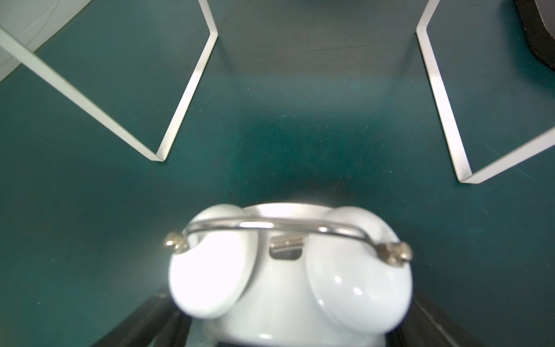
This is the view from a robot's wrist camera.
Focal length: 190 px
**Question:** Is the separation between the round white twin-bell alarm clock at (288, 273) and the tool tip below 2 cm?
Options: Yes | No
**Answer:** No

